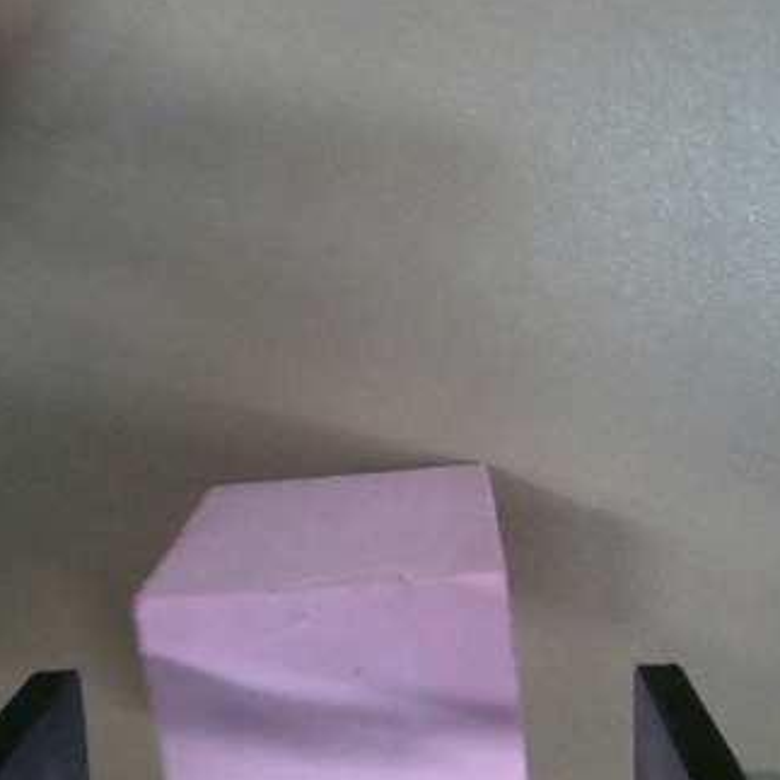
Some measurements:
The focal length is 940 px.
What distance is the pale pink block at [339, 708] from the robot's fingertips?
0.8 centimeters.
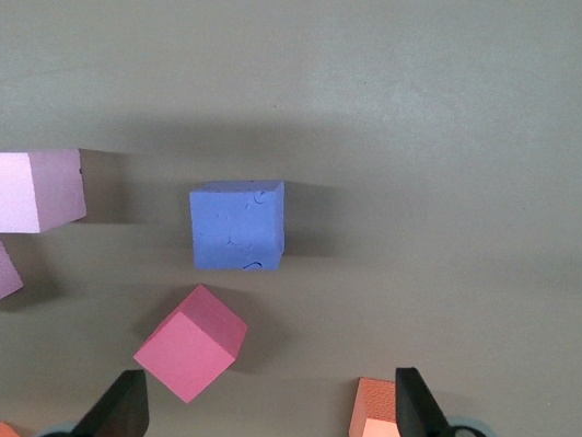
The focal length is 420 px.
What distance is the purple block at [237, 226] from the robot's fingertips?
15.8 centimeters.
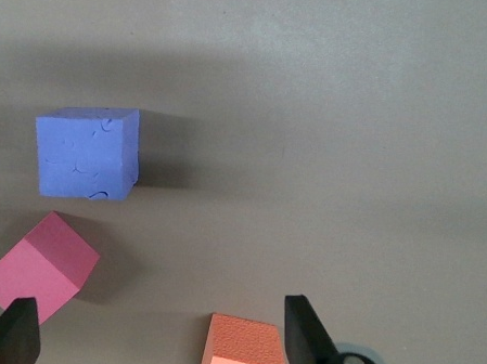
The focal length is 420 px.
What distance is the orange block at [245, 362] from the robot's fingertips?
20.3 centimeters.
